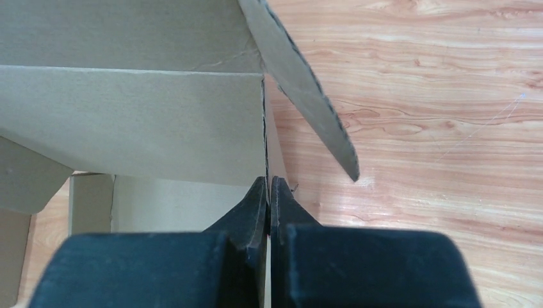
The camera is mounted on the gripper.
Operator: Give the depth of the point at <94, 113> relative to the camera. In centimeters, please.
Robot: 17.4 cm.
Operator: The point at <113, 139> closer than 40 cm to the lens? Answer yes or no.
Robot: Yes.
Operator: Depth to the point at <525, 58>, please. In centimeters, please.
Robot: 31.2 cm.
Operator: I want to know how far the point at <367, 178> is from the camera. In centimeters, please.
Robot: 33.3 cm.
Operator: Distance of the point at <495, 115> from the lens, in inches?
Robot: 12.3 in.
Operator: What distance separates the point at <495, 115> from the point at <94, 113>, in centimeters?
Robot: 39.8 cm.
